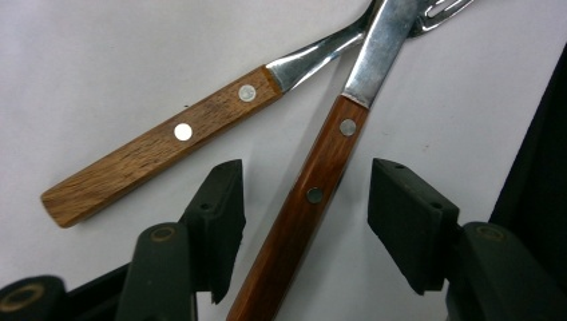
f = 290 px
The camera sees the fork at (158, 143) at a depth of 104 mm.
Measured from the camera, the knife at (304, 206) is 105 mm away.
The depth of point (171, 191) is 114 mm.
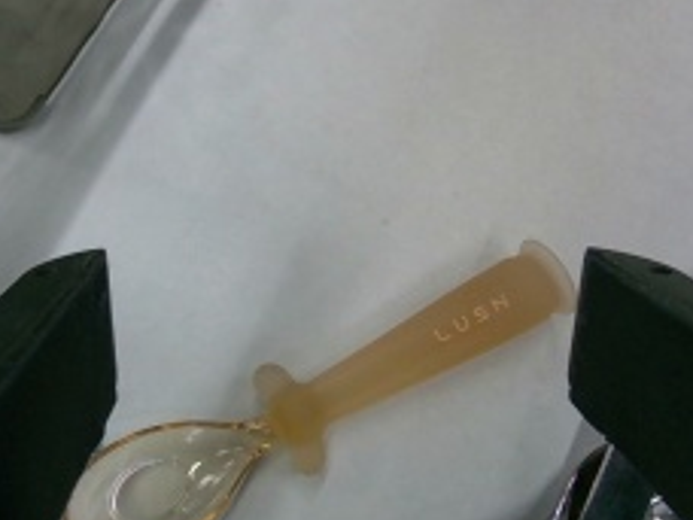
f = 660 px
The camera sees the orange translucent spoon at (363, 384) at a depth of 159 mm.
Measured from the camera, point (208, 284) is 169 mm away.
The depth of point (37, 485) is 72 mm.
